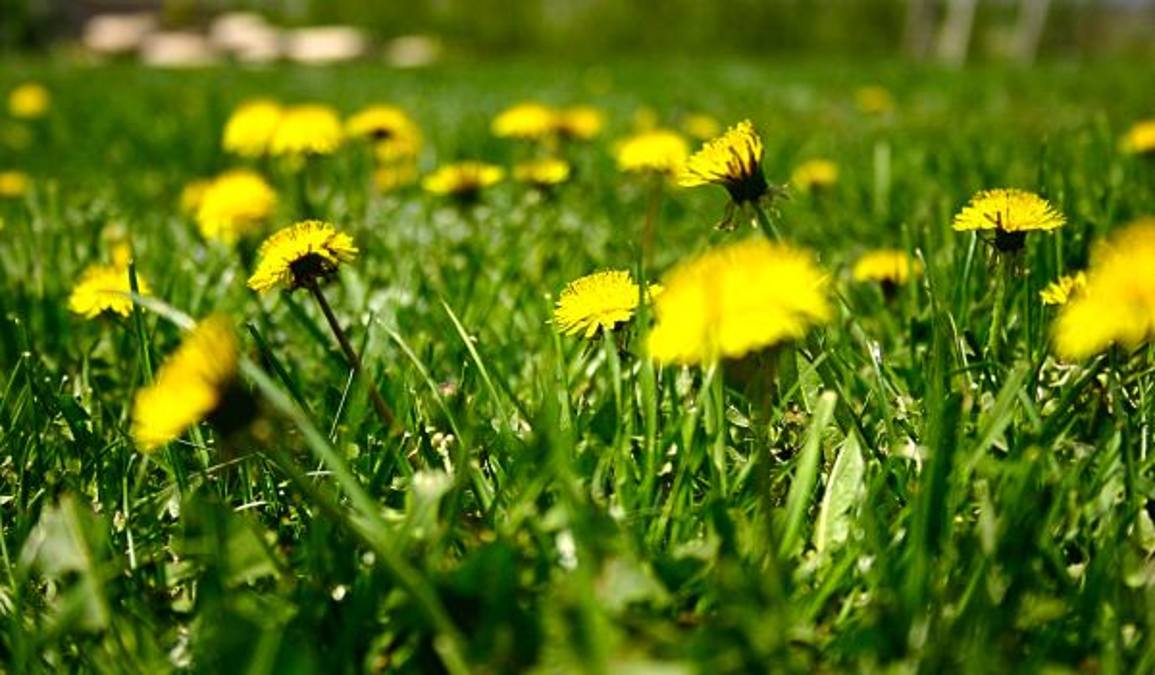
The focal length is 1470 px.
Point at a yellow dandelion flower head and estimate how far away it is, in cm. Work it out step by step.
Pixel: (736, 302)
Opposite edges: (649, 333), (826, 275)
Apparent size = sqrt((826 - 649)^2 + (333 - 275)^2) = 186 px
Real size ≈ 4.4 cm
Depth = focal length * real size / apparent size = 1470 * 4.4 / 186 = 34.8 cm
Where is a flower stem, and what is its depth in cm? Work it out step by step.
Pixel: (351, 354)
Opposite edges: (308, 279), (391, 425)
Apparent size = sqrt((391 - 308)^2 + (425 - 279)^2) = 168 px
Real size ≈ 5.0 cm
Depth = focal length * real size / apparent size = 1470 * 5.0 / 168 = 43.8 cm
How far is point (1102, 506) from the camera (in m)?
0.386
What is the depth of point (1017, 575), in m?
0.355
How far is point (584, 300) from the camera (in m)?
0.437
